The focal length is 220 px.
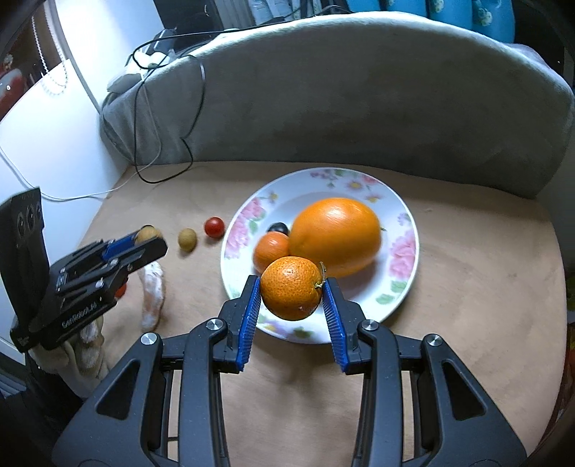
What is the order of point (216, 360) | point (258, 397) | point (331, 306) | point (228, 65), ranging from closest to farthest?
point (216, 360) → point (331, 306) → point (258, 397) → point (228, 65)

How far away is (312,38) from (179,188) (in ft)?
0.993

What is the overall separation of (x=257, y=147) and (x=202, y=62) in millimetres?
148

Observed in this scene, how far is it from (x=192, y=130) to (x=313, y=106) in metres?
0.206

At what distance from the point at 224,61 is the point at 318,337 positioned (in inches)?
11.50

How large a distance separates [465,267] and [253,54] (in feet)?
0.999

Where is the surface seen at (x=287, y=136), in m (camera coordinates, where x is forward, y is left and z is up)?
(0.270, 0.003, 0.117)

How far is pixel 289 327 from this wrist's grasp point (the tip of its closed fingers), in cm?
4.5

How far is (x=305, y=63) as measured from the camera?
0.582 feet

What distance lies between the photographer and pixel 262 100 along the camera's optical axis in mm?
233

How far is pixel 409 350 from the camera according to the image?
6.6 cm

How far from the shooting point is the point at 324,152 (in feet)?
0.898

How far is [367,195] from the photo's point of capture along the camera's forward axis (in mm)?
210

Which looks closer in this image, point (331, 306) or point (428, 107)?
point (331, 306)

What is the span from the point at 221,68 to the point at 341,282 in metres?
0.268

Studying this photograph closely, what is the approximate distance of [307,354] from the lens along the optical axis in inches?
6.14

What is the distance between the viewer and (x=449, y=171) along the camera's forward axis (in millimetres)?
212

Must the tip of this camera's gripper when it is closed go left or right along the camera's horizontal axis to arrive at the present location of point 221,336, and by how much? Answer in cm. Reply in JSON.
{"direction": "left", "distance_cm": 2.7}

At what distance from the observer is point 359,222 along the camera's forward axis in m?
0.150

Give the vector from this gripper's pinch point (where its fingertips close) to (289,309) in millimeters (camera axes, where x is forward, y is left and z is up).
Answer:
(-22, 1, -5)

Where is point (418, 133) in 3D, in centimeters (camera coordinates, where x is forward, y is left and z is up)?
(19.4, -13.9, 10.2)

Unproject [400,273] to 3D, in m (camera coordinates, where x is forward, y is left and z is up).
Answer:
(0.154, -0.086, -0.036)

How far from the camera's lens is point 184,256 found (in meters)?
0.251

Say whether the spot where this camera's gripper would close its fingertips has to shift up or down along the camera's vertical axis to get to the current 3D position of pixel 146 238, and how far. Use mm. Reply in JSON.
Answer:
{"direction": "up", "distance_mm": 27}

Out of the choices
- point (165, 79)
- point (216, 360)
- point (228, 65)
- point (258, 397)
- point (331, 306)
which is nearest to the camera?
point (216, 360)

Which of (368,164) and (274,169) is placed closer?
(368,164)
